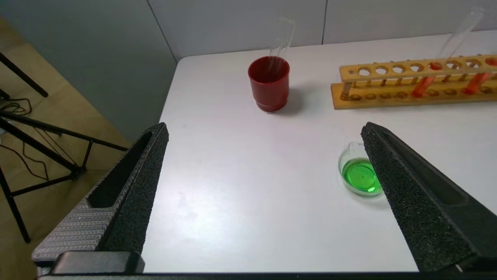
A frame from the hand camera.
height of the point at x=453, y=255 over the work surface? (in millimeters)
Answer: 342
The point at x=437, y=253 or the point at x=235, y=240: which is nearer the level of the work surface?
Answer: point at x=235, y=240
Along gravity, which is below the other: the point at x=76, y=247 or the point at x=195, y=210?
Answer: point at x=195, y=210
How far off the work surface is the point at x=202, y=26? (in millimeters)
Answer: 85
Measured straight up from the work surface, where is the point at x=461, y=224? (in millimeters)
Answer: 347
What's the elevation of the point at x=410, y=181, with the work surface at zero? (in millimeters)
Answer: 336
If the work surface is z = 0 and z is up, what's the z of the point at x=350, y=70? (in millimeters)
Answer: 87
